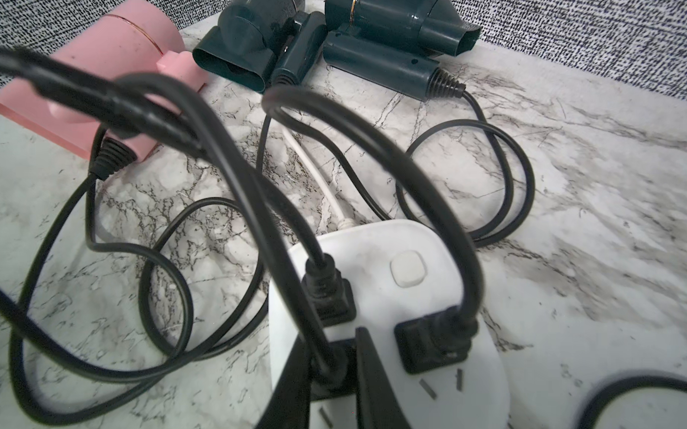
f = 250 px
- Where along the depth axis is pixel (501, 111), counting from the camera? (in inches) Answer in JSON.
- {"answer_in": 8.3}
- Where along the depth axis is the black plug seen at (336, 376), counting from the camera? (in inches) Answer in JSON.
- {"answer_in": 3.0}
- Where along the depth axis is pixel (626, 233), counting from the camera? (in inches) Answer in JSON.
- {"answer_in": 6.1}
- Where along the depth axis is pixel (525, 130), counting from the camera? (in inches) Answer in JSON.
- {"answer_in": 7.8}
